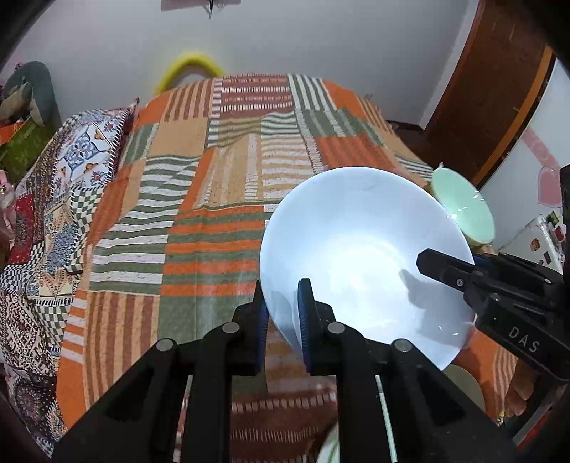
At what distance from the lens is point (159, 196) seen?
0.29 metres

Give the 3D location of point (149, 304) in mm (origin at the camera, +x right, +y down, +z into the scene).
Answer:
(-143, 78, 188)

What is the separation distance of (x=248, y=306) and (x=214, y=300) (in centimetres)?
12.4

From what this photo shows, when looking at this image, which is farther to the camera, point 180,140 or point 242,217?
point 180,140

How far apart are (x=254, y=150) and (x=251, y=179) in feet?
0.28

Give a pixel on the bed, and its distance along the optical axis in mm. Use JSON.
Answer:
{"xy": [221, 199], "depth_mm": 274}

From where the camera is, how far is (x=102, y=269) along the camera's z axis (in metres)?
0.20

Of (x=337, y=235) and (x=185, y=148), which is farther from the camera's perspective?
(x=185, y=148)

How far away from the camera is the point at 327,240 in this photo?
6.16 inches

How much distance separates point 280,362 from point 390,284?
0.376ft

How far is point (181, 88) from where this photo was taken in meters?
0.46

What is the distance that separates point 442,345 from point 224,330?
134 mm

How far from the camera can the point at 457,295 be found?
0.378ft

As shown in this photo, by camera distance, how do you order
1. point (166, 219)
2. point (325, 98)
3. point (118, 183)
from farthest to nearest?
point (325, 98) → point (118, 183) → point (166, 219)

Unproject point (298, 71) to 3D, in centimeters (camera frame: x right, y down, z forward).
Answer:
(7.7, -100.8, 112.3)

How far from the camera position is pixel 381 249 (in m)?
0.16

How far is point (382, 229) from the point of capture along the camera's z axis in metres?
0.16

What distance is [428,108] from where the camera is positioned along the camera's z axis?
63.62 inches
